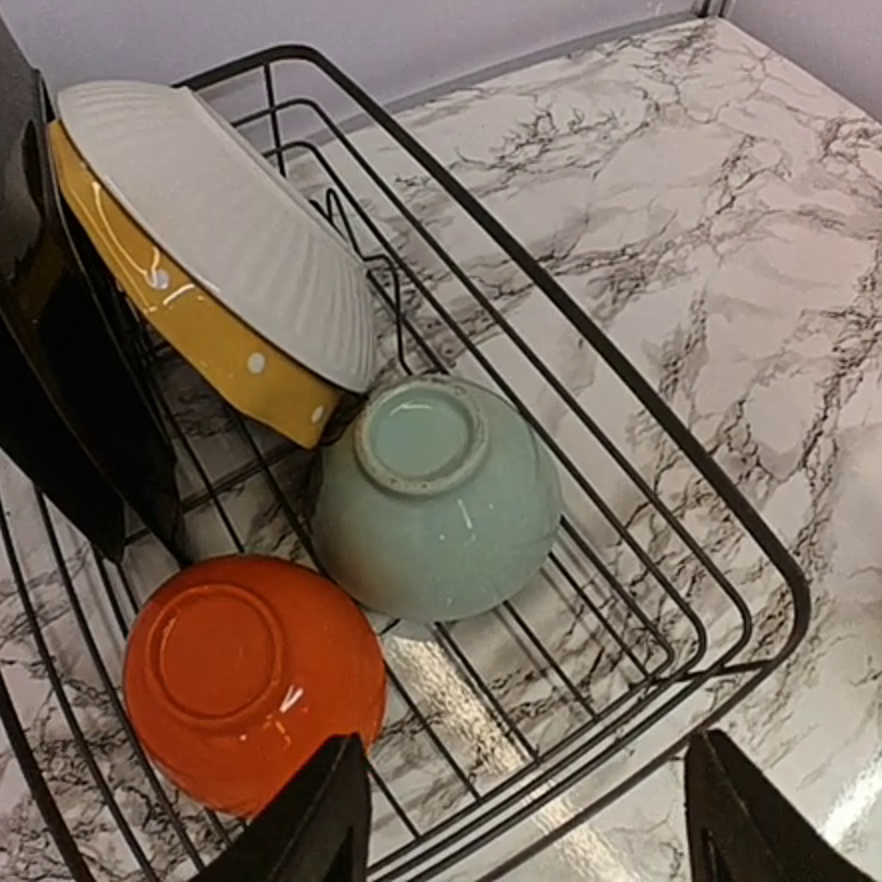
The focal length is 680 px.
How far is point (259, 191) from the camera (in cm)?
22.4
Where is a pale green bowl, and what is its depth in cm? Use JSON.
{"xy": [439, 503], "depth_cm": 25.7}
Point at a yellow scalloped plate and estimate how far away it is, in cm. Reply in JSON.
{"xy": [249, 371], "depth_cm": 22.1}
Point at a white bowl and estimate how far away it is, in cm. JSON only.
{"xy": [181, 171], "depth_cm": 20.3}
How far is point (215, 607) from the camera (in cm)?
22.9
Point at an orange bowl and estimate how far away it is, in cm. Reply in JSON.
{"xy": [253, 657], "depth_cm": 22.1}
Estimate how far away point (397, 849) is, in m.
0.25
